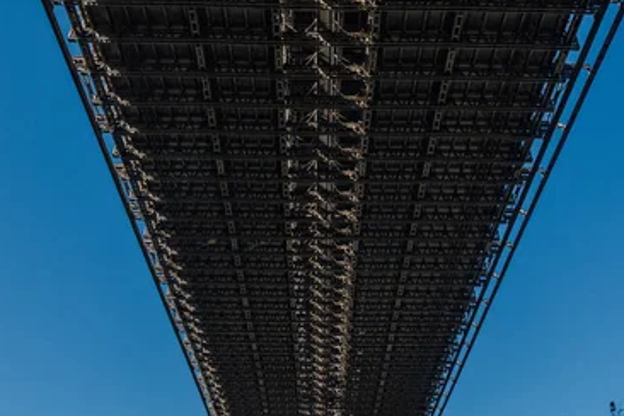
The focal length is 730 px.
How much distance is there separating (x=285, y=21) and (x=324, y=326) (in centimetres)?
2178

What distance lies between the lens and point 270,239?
31.6m

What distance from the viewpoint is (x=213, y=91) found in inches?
974

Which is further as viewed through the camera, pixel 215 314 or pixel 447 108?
pixel 215 314

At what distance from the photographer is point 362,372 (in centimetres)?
4452

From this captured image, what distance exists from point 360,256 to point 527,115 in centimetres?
1090

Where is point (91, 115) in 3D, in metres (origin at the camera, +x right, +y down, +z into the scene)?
(-7.46, -3.13, 25.01)

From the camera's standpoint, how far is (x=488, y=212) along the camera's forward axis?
3069 cm

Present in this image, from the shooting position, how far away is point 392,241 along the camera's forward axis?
3187 cm

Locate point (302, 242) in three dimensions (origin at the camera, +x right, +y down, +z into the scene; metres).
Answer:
(-0.41, 1.55, 32.08)

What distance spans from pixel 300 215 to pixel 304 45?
32.5 ft

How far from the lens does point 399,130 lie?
25.9 m

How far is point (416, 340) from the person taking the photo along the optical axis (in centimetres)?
4111

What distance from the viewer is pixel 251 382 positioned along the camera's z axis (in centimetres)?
4688

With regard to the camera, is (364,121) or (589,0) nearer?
(589,0)

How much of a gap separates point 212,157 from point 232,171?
5.39ft

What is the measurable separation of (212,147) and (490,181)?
1068 centimetres

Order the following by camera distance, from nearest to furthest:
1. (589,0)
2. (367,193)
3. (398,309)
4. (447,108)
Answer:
(589,0) → (447,108) → (367,193) → (398,309)

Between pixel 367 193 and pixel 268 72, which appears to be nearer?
pixel 268 72

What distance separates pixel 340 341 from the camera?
41.0 meters

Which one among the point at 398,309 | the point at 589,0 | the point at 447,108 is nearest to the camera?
the point at 589,0

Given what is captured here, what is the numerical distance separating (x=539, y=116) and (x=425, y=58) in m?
4.95

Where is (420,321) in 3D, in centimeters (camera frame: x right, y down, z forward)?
(589, 617, 3931)
